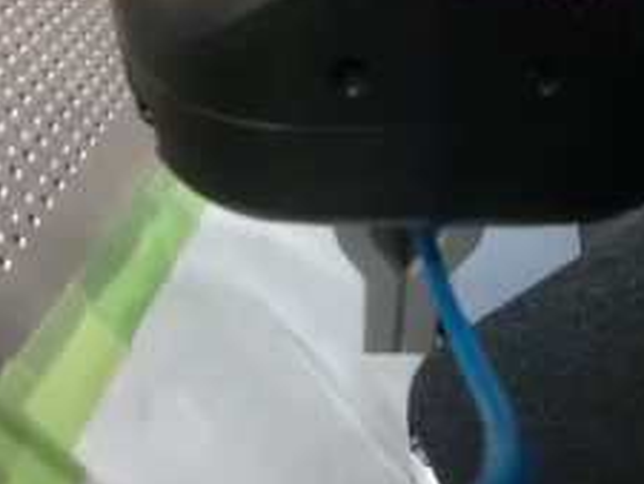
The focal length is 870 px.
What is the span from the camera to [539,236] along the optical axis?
1.080 m

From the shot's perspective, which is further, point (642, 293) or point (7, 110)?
point (642, 293)

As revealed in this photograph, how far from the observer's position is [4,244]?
1.289 feet

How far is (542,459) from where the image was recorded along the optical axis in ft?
2.126

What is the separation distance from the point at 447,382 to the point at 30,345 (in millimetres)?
440

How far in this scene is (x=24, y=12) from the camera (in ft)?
1.745

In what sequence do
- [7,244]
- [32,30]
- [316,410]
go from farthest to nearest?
[316,410]
[32,30]
[7,244]

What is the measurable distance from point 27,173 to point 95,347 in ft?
0.328

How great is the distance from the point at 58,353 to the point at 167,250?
0.138m

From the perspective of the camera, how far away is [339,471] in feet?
1.812

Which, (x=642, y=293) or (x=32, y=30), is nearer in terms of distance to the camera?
(x=32, y=30)

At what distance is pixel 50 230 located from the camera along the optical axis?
0.426 meters

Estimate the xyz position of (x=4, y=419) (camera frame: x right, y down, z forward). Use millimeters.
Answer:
(-122, 68, 333)

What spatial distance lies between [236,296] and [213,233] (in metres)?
0.046

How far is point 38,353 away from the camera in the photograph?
1.211ft

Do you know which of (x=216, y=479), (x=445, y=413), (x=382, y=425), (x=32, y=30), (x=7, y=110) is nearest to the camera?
(x=216, y=479)

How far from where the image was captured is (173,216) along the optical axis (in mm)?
536

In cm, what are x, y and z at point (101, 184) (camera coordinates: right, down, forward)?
(-12.3, -3.2, 49.0)

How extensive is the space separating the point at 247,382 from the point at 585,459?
0.276 metres

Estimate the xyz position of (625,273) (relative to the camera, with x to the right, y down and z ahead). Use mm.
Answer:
(246, 26, 701)

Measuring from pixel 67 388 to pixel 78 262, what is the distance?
0.079 metres

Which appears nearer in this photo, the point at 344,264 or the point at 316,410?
the point at 316,410

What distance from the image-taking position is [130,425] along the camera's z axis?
393 millimetres
